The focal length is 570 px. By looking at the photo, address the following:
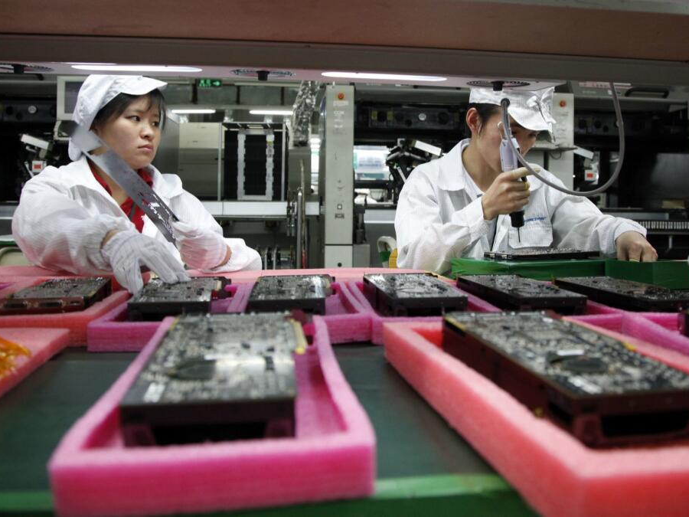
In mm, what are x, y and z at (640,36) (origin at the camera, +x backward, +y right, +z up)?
(-1095, 579, 434)

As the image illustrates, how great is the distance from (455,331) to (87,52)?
0.95 meters

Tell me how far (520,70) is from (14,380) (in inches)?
45.2

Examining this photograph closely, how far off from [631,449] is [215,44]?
1.04 meters

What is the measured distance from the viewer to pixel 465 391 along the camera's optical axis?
59 cm

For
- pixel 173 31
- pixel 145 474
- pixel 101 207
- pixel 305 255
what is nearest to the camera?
pixel 145 474

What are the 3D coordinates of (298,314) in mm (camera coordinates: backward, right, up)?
(-894, -71, -88)

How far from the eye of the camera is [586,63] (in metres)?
1.27

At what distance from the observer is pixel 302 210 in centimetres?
323

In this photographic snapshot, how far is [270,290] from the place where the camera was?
1130mm

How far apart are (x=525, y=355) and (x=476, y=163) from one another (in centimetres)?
235

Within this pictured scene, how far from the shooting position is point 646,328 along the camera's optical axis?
949 millimetres

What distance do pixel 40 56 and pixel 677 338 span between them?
4.28ft

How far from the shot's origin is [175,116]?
443 centimetres

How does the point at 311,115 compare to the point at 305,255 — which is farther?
the point at 311,115

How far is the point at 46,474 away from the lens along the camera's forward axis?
53 cm

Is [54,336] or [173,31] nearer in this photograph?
[54,336]

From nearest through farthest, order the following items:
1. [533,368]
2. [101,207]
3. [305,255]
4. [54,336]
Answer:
[533,368]
[54,336]
[101,207]
[305,255]

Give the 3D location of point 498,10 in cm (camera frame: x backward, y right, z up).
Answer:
(-95, 26, 42)

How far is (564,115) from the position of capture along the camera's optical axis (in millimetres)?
3812

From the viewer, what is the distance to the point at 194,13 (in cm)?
100

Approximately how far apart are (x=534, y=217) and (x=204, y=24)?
2219 millimetres

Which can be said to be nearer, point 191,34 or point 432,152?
point 191,34
